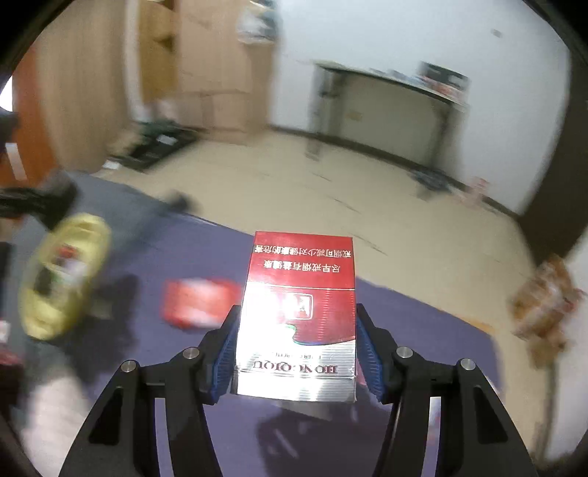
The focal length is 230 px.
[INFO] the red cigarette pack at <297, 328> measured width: 5 cm.
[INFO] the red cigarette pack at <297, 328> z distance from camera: 10 cm.
